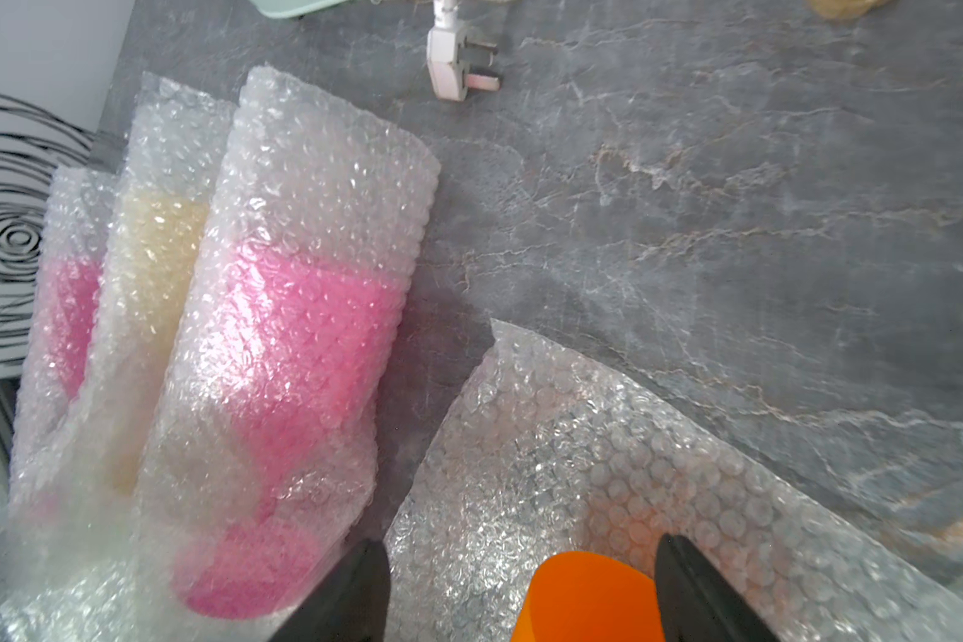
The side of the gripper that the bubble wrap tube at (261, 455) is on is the left.
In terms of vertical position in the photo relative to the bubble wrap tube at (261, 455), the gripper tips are further down.
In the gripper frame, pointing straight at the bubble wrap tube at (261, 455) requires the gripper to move down.
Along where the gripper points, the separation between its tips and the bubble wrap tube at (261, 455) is 3.8 in.
